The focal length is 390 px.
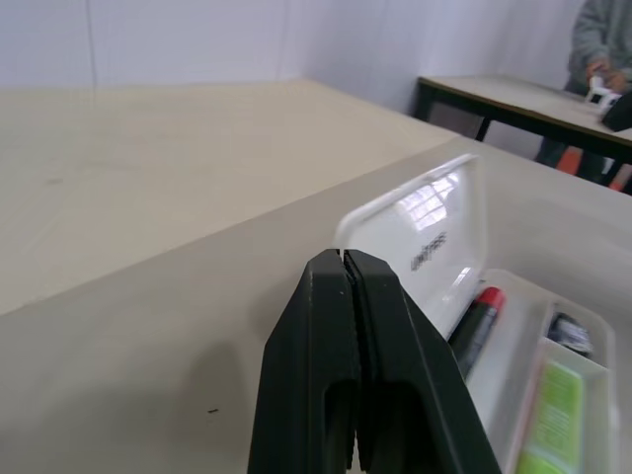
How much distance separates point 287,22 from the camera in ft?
2.297

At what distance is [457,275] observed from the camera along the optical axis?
0.233 meters

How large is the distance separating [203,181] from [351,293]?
283mm

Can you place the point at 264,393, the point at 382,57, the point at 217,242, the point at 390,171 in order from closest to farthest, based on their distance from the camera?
the point at 264,393
the point at 217,242
the point at 390,171
the point at 382,57

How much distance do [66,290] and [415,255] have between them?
0.177 m

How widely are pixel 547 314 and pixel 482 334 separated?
0.081 m

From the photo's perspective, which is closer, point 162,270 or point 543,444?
point 543,444

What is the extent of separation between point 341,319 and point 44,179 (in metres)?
0.303

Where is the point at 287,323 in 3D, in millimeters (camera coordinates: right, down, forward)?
(-5, 15, 69)

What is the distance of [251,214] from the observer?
0.300 meters

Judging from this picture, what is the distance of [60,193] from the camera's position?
27.4cm

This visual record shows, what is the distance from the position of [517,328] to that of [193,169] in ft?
0.924

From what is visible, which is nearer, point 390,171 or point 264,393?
point 264,393

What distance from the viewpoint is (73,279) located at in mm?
208

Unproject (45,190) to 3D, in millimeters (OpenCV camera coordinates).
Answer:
(-190, -33, 273)

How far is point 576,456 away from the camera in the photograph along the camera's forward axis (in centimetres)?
16.9

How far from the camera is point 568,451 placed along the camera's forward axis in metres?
0.170

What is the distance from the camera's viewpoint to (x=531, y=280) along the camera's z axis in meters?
0.295

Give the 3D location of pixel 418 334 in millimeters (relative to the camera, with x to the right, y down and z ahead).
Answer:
(18, 17, 67)

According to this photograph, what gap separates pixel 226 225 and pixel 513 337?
200mm

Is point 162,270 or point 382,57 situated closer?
point 162,270

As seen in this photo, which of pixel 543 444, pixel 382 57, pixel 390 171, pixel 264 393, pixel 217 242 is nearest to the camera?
pixel 264 393

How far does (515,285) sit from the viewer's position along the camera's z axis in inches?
10.81
